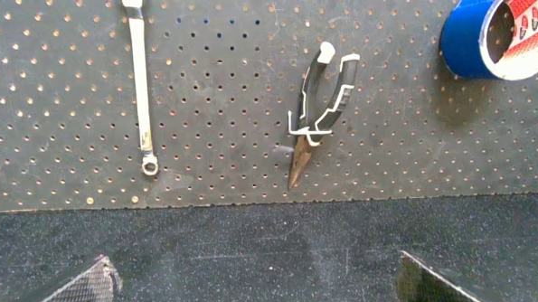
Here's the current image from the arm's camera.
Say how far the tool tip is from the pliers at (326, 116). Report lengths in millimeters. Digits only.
229
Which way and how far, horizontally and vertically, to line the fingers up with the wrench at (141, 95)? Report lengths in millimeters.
left 122 / up 3
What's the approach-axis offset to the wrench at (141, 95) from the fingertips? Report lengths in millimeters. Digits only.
220
